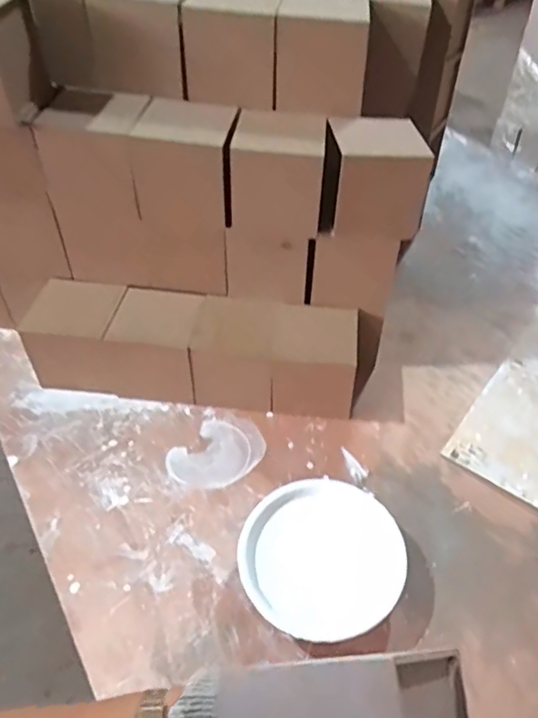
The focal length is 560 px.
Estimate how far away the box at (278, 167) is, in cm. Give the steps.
Edge pixels: (277, 111), (278, 237)
Real size ≈ 15.9 cm
Apparent size = sqrt((278 - 277)^2 + (237 - 111)^2) = 126 px
Distance from the camera = focal length * real size / apparent size = 560 * 15.9 / 126 = 70.7 cm
